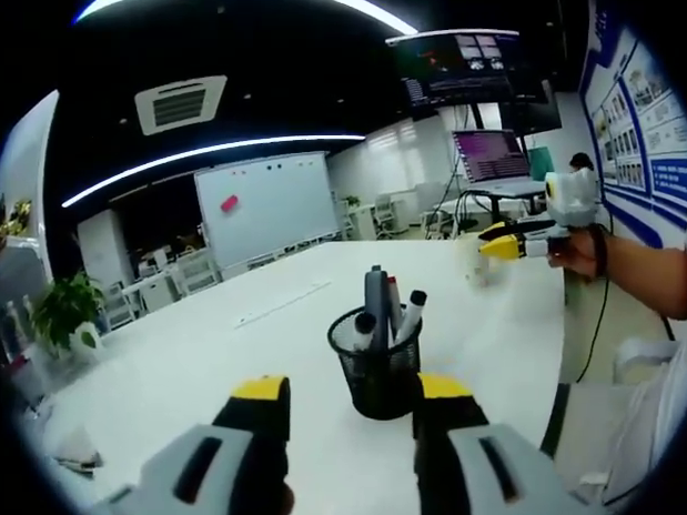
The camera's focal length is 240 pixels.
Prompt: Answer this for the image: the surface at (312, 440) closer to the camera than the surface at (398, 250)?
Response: yes

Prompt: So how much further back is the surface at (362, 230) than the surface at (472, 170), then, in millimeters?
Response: about 3750 millimeters

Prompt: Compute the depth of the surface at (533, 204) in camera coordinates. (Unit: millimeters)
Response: about 1177 millimeters

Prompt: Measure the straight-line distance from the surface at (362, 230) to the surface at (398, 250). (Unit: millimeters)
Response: about 3688 millimeters

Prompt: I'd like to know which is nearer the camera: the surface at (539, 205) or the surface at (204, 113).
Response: the surface at (539, 205)

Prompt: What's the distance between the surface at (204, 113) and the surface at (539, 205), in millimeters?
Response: about 3486 millimeters

